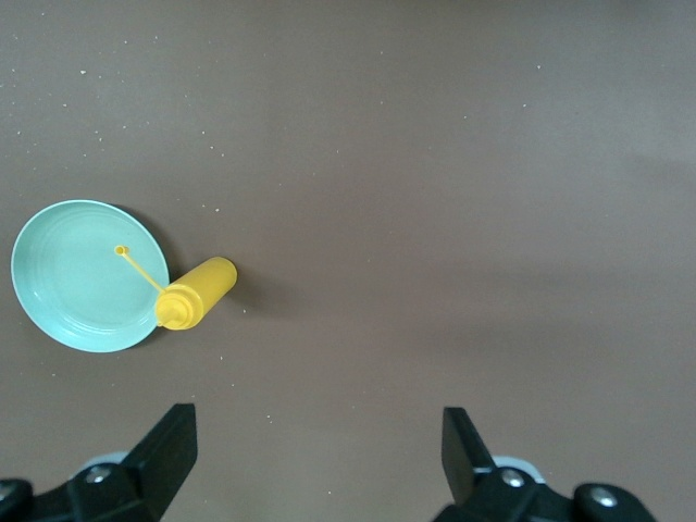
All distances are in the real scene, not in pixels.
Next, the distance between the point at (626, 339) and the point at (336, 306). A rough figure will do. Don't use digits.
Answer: three hundred ninety-seven millimetres
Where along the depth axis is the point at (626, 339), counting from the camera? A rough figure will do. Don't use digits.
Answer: five hundred sixty-seven millimetres
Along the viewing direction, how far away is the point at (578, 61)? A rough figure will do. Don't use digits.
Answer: four hundred ninety-five millimetres
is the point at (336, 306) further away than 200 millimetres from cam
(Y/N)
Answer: Y
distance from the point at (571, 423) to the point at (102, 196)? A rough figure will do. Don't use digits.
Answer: seven hundred four millimetres
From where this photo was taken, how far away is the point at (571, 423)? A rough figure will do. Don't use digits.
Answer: five hundred ninety-three millimetres
